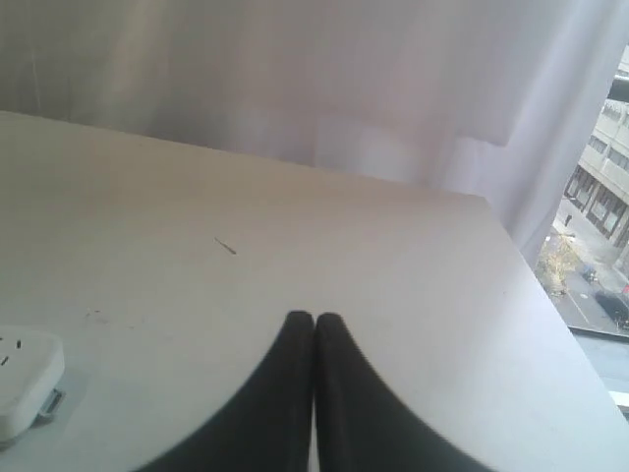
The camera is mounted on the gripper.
**Question:** Relative to the spot @ column 25, row 378, how far back does the spot at column 167, row 329 sit?
**Answer:** 0.086 metres

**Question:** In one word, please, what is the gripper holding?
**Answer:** Nothing

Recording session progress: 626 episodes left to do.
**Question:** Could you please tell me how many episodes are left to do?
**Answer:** 626 episodes

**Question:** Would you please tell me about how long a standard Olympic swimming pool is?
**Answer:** A standard Olympic swimming pool is 50 metres long.

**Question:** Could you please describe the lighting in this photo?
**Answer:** The scene is lit by soft daylight, with a brighter view through the window on the right.

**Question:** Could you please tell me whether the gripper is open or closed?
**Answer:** The gripper looks closed, with its two dark fingers meeting in the middle.

